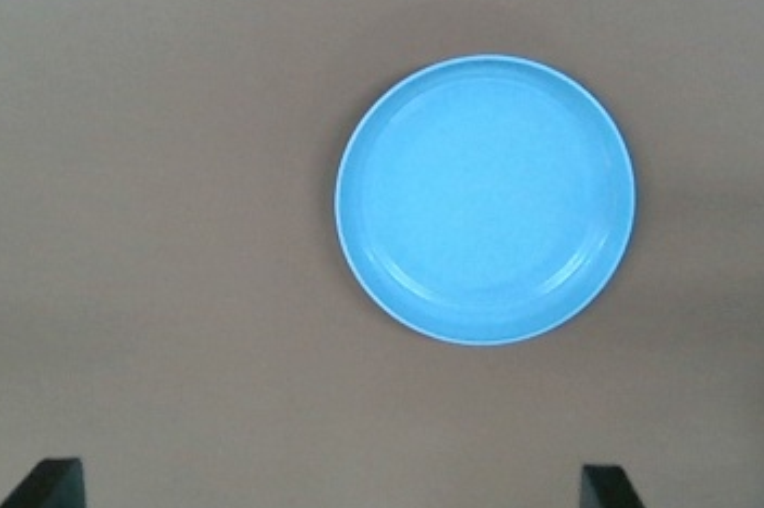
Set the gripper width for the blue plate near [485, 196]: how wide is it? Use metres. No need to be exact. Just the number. 0.20
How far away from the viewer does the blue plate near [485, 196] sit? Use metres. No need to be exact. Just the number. 0.58
